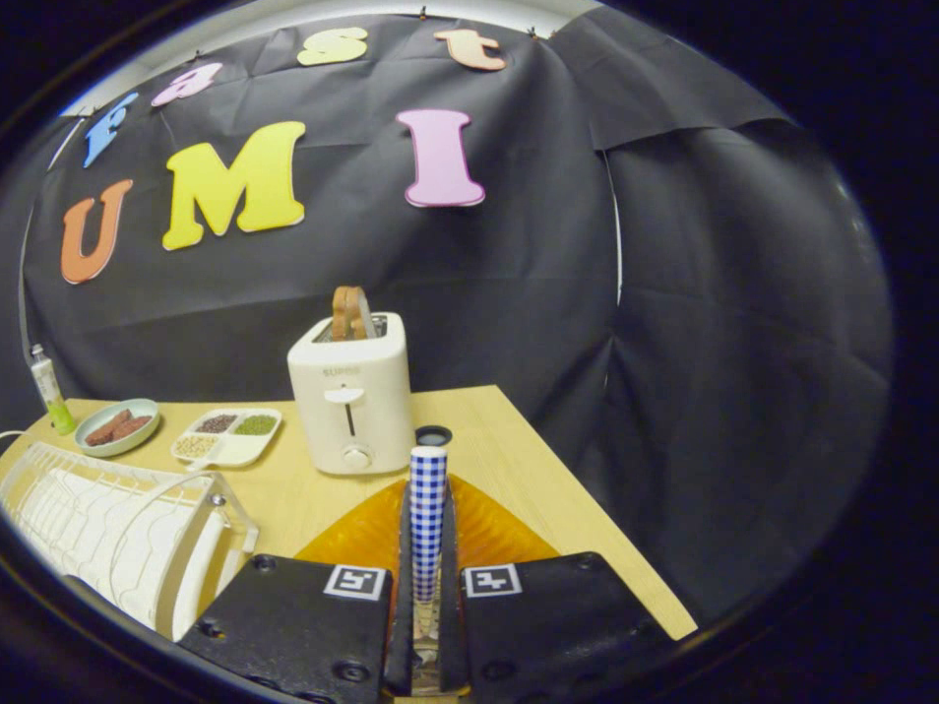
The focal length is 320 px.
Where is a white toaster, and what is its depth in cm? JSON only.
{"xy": [351, 372], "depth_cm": 30.0}
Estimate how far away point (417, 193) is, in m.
0.543
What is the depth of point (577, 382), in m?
0.722
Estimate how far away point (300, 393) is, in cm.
30.9
